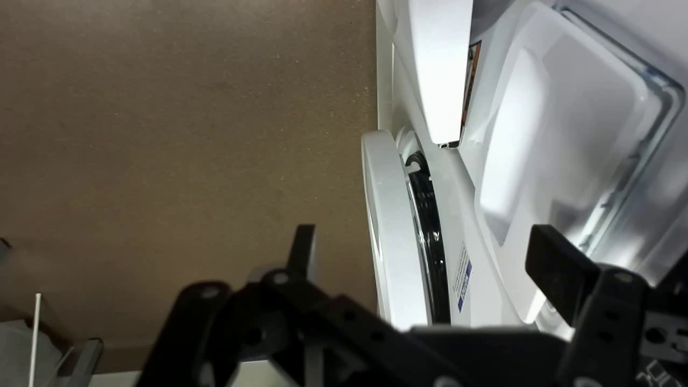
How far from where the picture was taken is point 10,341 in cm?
148.8

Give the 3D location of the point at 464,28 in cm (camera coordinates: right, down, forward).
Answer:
(6.3, -9.0, 21.3)

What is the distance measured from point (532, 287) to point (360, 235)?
1.232m

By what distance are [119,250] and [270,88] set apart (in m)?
0.837

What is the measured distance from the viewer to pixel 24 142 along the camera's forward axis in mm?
1074

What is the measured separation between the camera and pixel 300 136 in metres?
1.122

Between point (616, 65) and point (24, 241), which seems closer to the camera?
point (616, 65)

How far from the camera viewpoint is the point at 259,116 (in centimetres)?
107.6

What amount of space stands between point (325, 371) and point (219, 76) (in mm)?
1008

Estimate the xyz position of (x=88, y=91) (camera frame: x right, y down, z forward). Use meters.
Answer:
(-0.654, -0.262, 0.998)

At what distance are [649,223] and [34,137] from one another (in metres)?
1.344

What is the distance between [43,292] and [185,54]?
1.160 meters

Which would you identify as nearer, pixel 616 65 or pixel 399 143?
pixel 616 65

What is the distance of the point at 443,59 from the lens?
9.17 inches

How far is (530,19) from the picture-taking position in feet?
0.579

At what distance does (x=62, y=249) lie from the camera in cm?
134.9

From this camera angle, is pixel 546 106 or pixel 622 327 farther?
pixel 546 106

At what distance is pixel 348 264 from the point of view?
1517 mm

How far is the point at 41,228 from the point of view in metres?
1.280

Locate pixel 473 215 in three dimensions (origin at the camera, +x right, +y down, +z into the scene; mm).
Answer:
(97, 16, 303)

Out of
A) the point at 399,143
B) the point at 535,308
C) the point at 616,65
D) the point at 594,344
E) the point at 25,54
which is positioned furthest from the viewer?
the point at 25,54

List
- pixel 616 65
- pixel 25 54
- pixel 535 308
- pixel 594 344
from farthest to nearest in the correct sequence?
pixel 25 54
pixel 535 308
pixel 616 65
pixel 594 344
